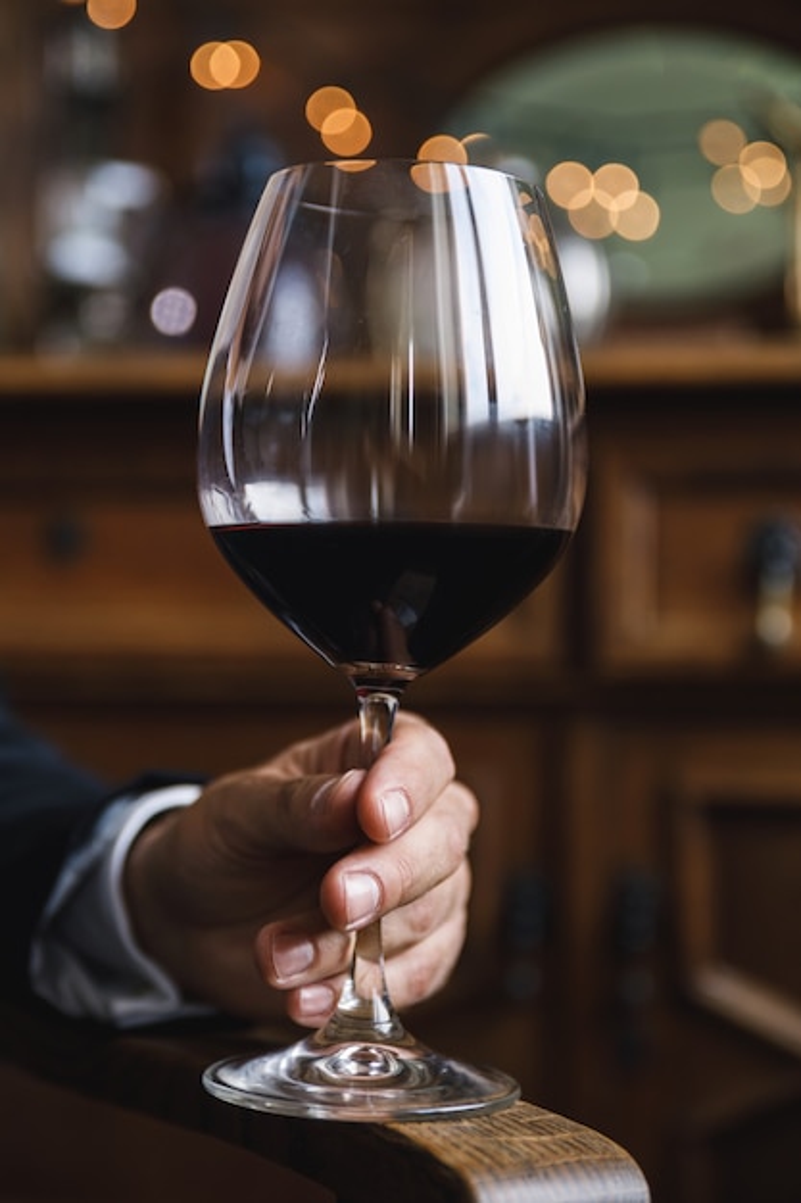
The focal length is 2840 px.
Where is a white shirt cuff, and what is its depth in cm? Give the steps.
Position in the image: (102, 927)
Endpoints: (97, 1017), (118, 800)
Apparent size = sqrt((118 - 97)^2 + (1017 - 800)^2) = 218 px
True size ≈ 6.3 cm
Distance from the camera = focal length * true size / apparent size = 2840 * 6.3 / 218 = 82.1 cm
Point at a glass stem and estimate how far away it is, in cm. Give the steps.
Position in the image: (367, 944)
Endpoints: (367, 1036), (375, 690)
Apparent size = sqrt((375 - 367)^2 + (1036 - 690)^2) = 346 px
True size ≈ 8.2 cm
Distance from the camera = focal length * true size / apparent size = 2840 * 8.2 / 346 = 67.3 cm
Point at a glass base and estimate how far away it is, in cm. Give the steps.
Position in the image: (362, 1082)
Endpoints: (204, 1079), (519, 1090)
Apparent size = sqrt((519 - 204)^2 + (1090 - 1079)^2) = 315 px
True size ≈ 7.2 cm
Distance from the camera = focal length * true size / apparent size = 2840 * 7.2 / 315 = 64.9 cm
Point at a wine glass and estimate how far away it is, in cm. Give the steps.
Position in the image: (390, 498)
Endpoints: (360, 1113), (398, 160)
Apparent size = sqrt((398 - 360)^2 + (1113 - 160)^2) = 954 px
True size ≈ 22.0 cm
Distance from the camera = focal length * true size / apparent size = 2840 * 22.0 / 954 = 65.5 cm
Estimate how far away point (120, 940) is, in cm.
81.3
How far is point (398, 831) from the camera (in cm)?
67.3
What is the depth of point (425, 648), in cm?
67.9
